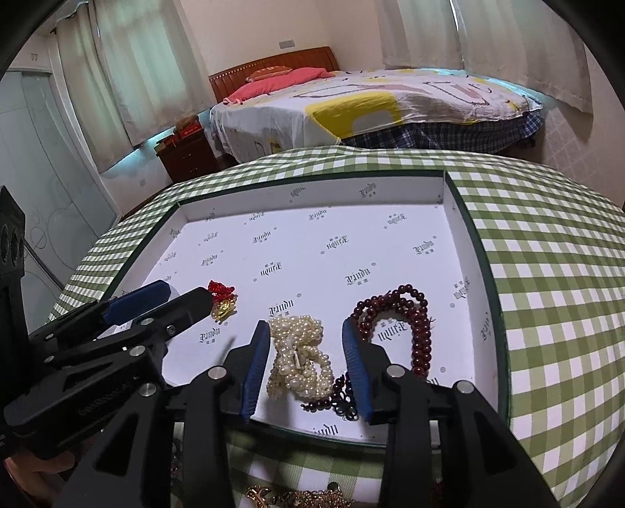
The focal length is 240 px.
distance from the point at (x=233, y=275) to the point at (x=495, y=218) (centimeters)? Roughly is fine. About 25 centimeters.
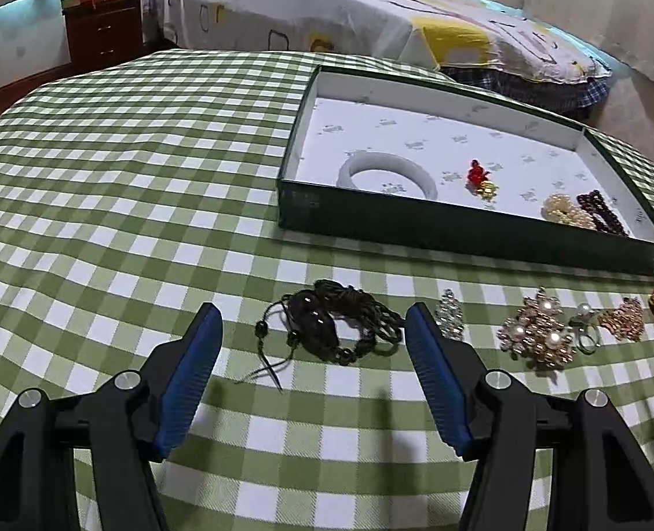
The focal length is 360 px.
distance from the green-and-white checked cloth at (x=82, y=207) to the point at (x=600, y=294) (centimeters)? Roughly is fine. About 36 centimeters.
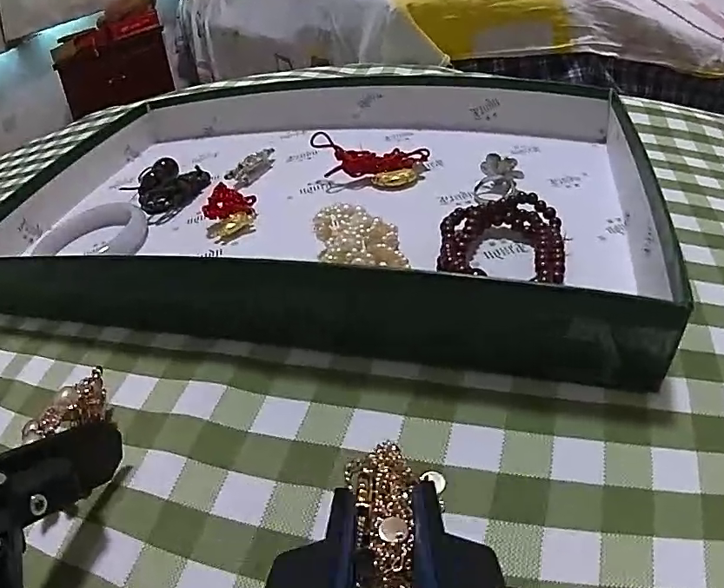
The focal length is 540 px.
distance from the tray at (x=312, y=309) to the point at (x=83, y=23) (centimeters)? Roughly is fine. About 249 centimeters.
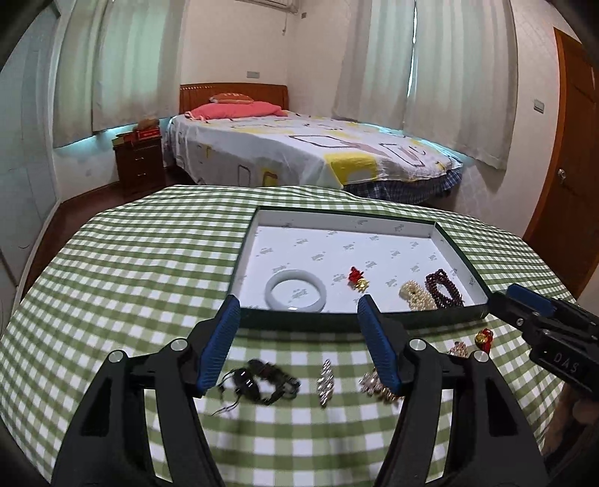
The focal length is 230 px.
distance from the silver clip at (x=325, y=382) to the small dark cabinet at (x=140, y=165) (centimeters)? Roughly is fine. About 212 centimeters.
